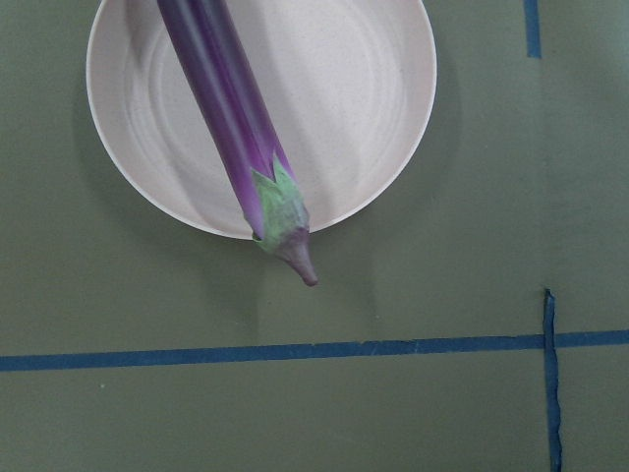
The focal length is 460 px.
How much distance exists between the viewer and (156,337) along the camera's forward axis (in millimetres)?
313

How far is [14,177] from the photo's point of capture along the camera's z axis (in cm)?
31.7

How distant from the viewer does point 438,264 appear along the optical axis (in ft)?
1.06

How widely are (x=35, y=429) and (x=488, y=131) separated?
1.238 ft

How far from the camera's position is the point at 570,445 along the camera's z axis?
1.042 ft

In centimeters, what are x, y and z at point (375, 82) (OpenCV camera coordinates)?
(4.3, -11.1, 32.5)

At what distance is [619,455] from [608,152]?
21.6 centimetres

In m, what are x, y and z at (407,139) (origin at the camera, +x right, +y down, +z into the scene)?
(0.062, -0.067, 0.307)

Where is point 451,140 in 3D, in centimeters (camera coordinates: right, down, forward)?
(9.9, -7.1, 33.0)

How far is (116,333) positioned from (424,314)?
0.698ft

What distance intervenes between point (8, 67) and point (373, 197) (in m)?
0.27

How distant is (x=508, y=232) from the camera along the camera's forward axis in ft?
1.07

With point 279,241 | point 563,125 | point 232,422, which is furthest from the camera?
point 563,125

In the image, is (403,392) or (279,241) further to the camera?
(403,392)

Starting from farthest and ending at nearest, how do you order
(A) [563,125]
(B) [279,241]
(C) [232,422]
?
(A) [563,125], (C) [232,422], (B) [279,241]

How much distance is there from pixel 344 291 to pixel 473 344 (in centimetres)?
9.7

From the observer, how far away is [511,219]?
328mm

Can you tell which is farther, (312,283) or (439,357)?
(439,357)

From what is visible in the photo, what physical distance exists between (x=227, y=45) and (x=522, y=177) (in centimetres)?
22.2

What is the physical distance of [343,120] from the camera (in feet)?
1.06

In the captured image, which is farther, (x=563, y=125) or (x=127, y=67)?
(x=563, y=125)

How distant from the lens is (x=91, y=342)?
1.022 ft

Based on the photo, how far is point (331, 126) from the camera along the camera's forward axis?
1.062 ft
